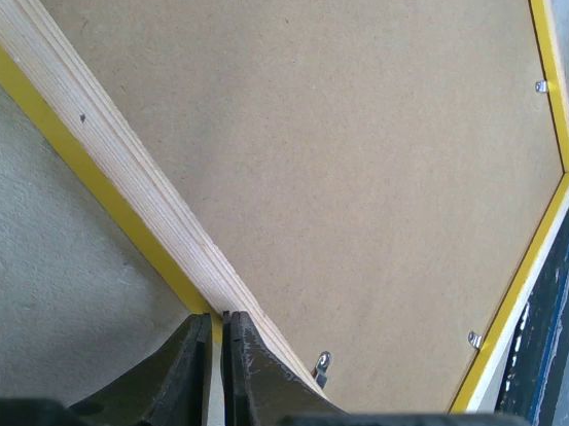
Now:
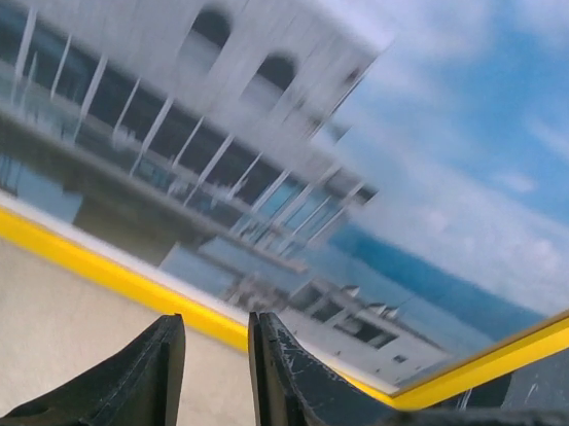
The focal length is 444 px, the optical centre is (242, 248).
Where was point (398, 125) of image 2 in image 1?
out of view
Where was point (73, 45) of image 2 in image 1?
out of view
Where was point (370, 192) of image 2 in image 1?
out of view
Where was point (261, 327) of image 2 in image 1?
on the gripper
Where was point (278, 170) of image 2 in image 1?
out of view
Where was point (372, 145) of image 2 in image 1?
out of view
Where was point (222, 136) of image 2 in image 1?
out of view
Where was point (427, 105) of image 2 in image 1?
out of view
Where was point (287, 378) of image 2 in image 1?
on the gripper
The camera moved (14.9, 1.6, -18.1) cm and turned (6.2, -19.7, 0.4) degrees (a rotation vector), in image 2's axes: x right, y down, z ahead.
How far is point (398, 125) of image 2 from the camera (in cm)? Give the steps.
Same point in image 1: out of view, so can't triangulate
Depth ≈ 21.1 cm
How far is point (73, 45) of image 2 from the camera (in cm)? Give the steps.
Same point in image 1: out of view, so can't triangulate
Depth ≈ 21.0 cm
